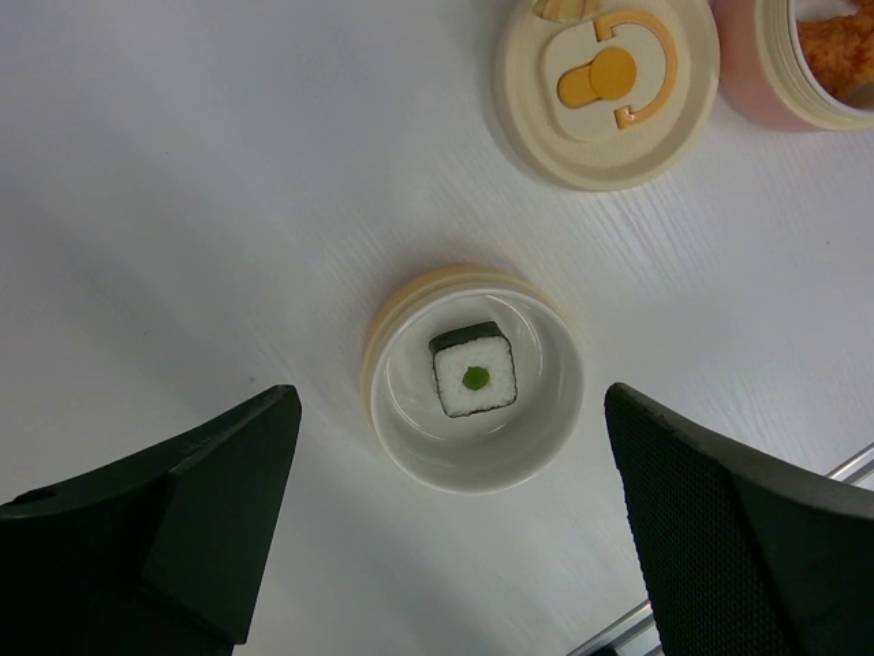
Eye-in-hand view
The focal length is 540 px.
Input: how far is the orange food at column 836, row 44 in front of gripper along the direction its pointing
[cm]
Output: 19.0 cm
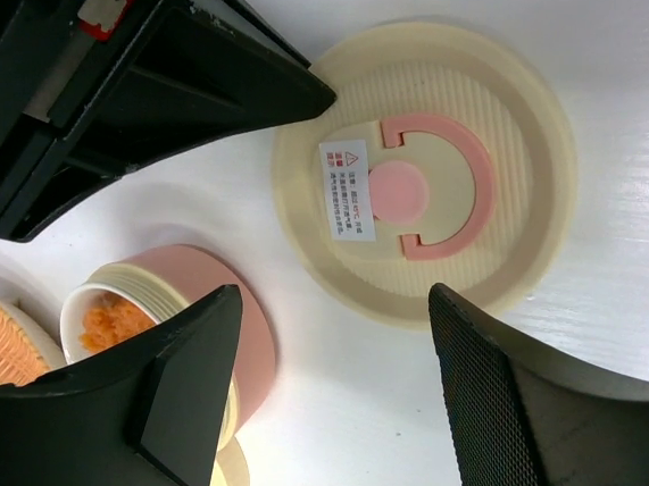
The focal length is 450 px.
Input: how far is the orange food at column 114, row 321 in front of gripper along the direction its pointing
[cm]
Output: 3.4 cm
